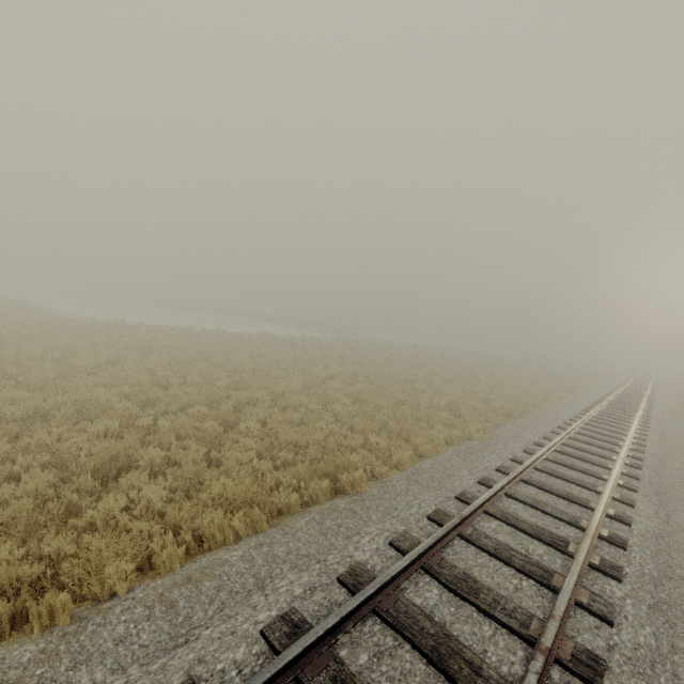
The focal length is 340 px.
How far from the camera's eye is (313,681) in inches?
116

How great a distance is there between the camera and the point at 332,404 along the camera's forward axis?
43.3 ft

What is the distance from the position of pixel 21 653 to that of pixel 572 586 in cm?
589

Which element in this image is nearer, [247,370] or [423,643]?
[423,643]

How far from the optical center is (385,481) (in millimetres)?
7164

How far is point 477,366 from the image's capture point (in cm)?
3148

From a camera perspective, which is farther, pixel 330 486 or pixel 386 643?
pixel 330 486

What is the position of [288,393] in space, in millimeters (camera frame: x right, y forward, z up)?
(-2117, 13414, -2033)

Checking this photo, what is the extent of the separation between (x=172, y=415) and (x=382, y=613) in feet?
28.2

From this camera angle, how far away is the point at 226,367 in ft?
53.1

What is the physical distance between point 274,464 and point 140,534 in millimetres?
3399

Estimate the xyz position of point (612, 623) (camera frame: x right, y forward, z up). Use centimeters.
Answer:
(320, 404, -333)

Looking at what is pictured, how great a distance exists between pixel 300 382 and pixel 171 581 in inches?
410

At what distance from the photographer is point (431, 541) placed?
478 centimetres

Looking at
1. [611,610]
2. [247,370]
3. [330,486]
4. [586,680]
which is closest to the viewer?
[586,680]

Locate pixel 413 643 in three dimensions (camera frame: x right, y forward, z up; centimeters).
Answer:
(72, 344, -304)

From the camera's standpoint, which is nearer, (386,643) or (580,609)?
(386,643)

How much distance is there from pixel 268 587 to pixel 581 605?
153 inches

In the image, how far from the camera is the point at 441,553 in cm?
493

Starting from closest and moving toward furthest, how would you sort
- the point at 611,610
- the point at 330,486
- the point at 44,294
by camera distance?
the point at 611,610
the point at 330,486
the point at 44,294

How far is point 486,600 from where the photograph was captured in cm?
411

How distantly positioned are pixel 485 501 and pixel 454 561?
174cm

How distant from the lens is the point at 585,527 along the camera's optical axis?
238 inches
